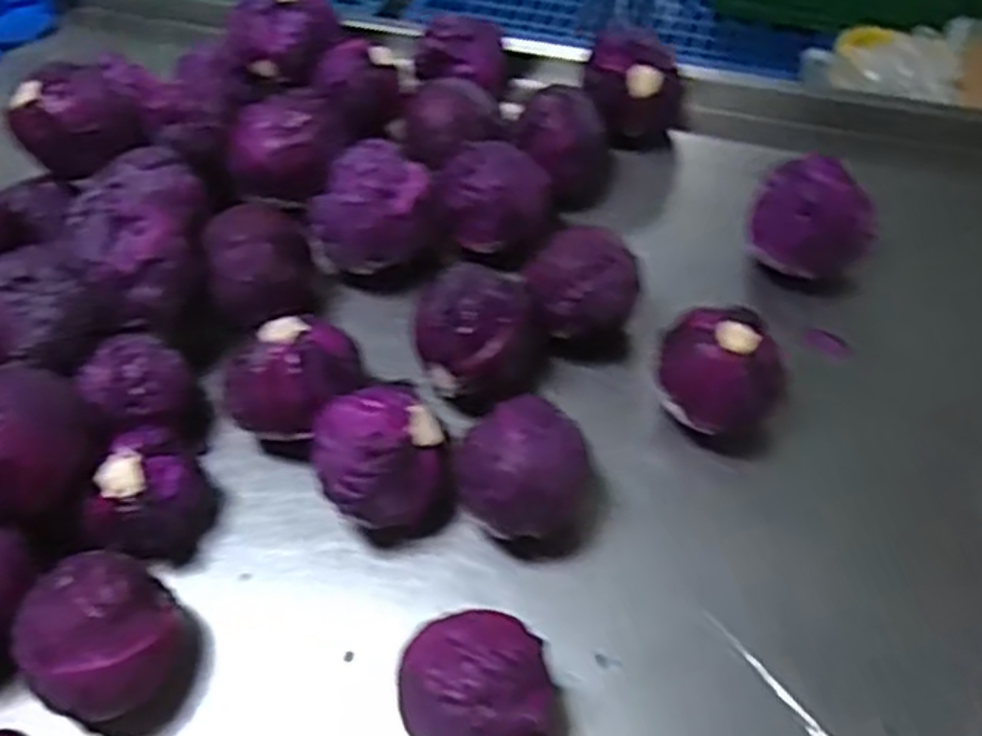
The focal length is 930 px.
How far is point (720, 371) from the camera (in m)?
0.728
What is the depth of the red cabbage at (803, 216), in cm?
88.2
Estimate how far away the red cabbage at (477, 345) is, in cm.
80.3
